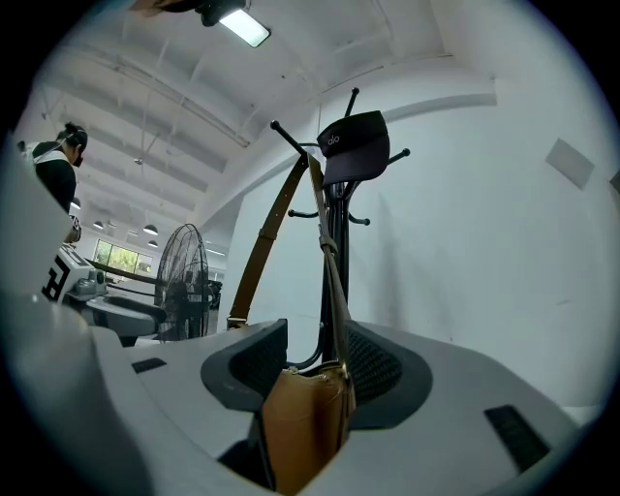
Is the spot at pixel (407,283) nearer the camera than the spot at pixel (236,197), or is it the reverse? Answer: the spot at pixel (407,283)
Is the spot at pixel (389,305) nearer the camera than the spot at pixel (305,340), or is it the reverse? Answer: the spot at pixel (389,305)
Is the spot at pixel (386,312) nearer the camera than the spot at pixel (396,204), or is it the reverse? Answer: the spot at pixel (386,312)
